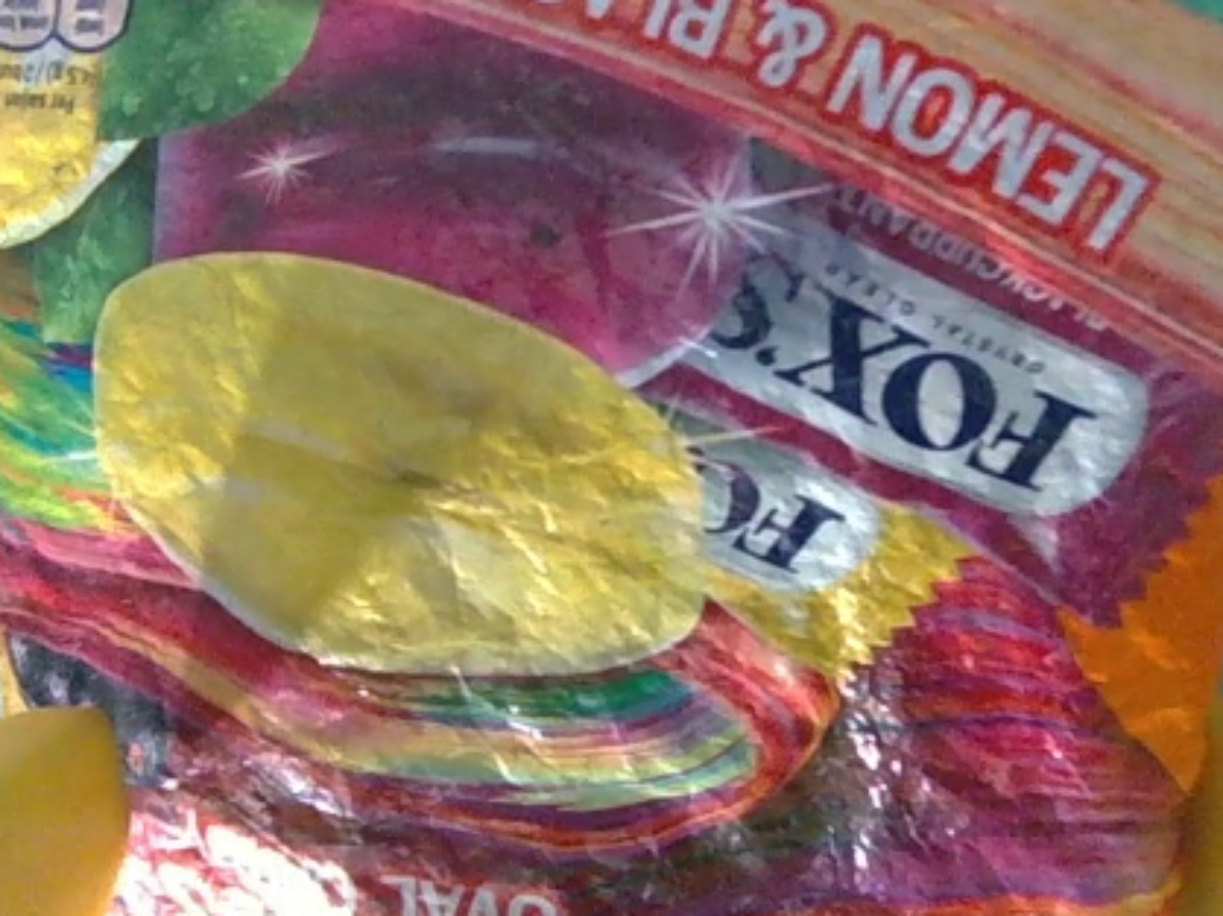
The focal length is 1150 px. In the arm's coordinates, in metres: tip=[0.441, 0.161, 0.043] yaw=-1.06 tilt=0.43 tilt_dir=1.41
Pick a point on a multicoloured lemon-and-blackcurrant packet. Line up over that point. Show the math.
Multicoloured lemon-and-blackcurrant packet: at (642, 352)
Going straight down, the gripper lands at: (628, 755)
Error right in the image: about 0.005 m
Error up in the image: about 0.036 m
Image right, in the arm's axes = (cos(yaw), sin(yaw)) = (cos(-1.06), sin(-1.06)) = (0.489, -0.872)
Image up, in the arm's axes = (-sin(yaw), cos(yaw)) = (0.872, 0.489)
Move = error right * image right + error up * image up = 0.005 * (0.489, -0.872) + 0.036 * (0.872, 0.489) = (0.034, 0.013) m
Goal = tip + move = (0.441, 0.161) + (0.034, 0.013) = (0.475, 0.174) m
Distance to move = sqrt(0.034^2 + 0.013^2) = 0.036 m
Lined up already (within 0.02 m)? 0.036 >= 0.02, so no
